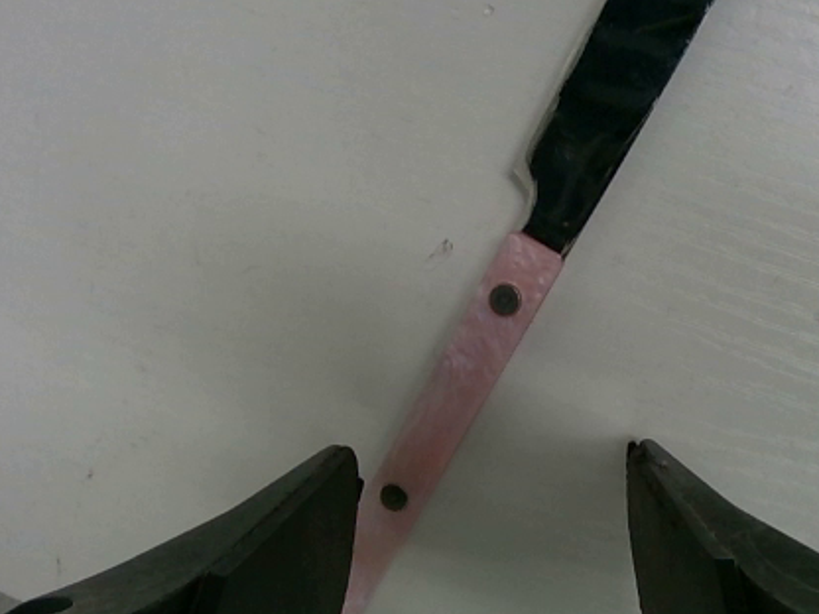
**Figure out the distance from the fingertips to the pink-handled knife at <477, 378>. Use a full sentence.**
Measured from the fingertips, the pink-handled knife at <477, 378> is 17 mm away.

